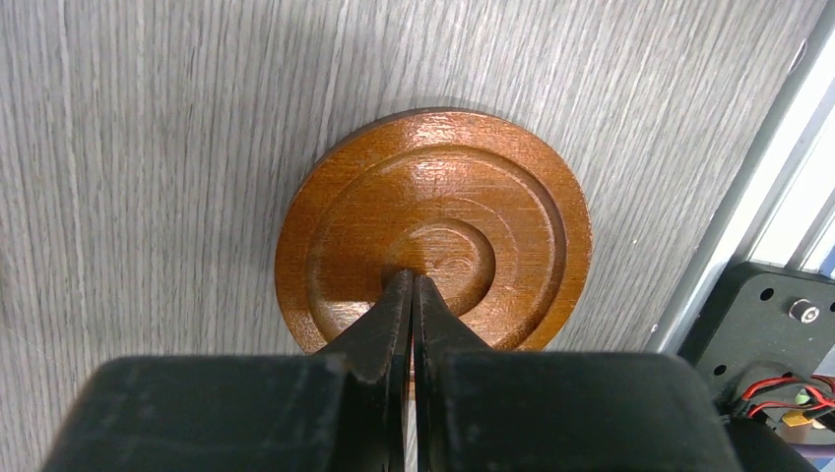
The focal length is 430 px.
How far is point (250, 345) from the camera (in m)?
0.16
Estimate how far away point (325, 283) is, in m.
0.14
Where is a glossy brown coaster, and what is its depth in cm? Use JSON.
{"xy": [493, 197], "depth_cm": 13.8}
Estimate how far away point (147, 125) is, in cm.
12.3
